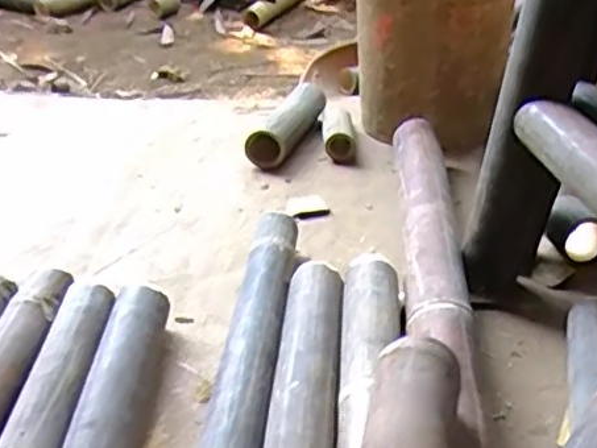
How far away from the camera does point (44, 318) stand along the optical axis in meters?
0.844

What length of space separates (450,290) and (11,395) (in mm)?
465

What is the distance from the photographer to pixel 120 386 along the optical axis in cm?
73.2

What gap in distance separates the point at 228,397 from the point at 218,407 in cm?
1.4

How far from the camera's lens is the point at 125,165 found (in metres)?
1.259

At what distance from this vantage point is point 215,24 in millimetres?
2572

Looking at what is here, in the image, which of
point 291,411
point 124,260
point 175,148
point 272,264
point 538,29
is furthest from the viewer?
point 175,148

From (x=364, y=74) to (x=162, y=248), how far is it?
1.675 feet

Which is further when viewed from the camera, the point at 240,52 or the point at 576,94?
the point at 240,52

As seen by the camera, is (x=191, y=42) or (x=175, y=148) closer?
(x=175, y=148)

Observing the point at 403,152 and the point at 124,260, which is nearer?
the point at 124,260

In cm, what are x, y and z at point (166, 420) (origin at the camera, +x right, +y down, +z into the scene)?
(-13.4, 20.0, 77.4)

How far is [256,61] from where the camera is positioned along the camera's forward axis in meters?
2.208

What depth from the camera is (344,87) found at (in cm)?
199.9

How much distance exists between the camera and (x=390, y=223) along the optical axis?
3.578ft

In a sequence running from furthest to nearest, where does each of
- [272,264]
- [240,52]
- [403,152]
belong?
[240,52] → [403,152] → [272,264]

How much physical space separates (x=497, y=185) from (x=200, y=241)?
0.421 m

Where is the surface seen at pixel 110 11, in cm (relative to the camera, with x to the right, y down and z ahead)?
(-63.1, -71.2, 255.5)

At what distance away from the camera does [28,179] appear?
1207 mm

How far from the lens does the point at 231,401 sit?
71.4 centimetres

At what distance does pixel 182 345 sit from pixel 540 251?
0.487 m

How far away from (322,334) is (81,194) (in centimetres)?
51.3

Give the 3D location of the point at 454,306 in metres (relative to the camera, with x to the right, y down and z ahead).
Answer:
(0.162, 0.086, 0.790)
